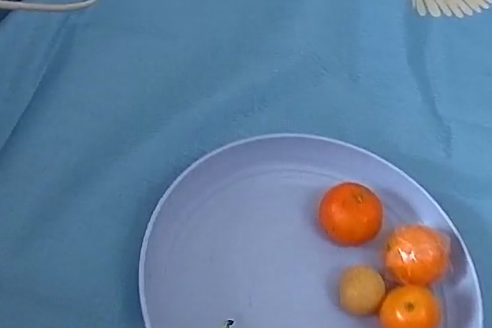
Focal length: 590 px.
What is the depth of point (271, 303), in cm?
32.3
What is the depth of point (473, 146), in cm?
42.2
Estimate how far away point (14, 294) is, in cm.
30.1
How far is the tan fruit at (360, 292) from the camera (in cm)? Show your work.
Real span ≈ 2.7 cm
Opposite edges: (353, 313), (369, 267)
Span in pixels = sqrt((369 - 353)^2 + (313 - 267)^2) = 49 px
Depth = focal length * real span / span in pixels = 590 * 2.7 / 49 = 32.5 cm
